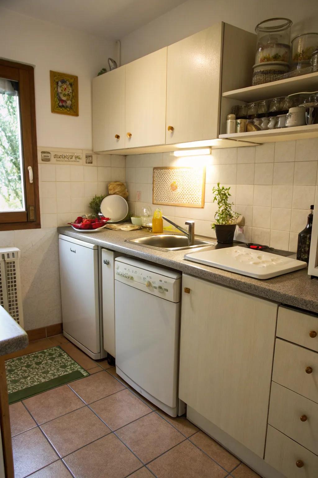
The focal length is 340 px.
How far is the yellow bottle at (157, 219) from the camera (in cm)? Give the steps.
Endpoints: (157, 208), (157, 233)
Physical span ≈ 18.8 cm
Span in the image = 233 − 208 = 25 px
Distance = focal length × physical span / span in the image = 340 × 18.8 / 25 = 255.7 cm
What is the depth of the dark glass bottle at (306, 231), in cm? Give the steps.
Endpoints: (311, 205), (305, 262)
Physical span ≈ 29.0 cm
Span in the image = √((311 − 305)² + (262 − 205)²) = 57 px
Distance = focal length × physical span / span in the image = 340 × 29.0 / 57 = 173.0 cm
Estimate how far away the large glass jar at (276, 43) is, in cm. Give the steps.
Endpoints: (274, 17), (274, 62)
Physical span ≈ 22.8 cm
Span in the image = 62 − 17 = 45 px
Distance = focal length × physical span / span in the image = 340 × 22.8 / 45 = 172.3 cm
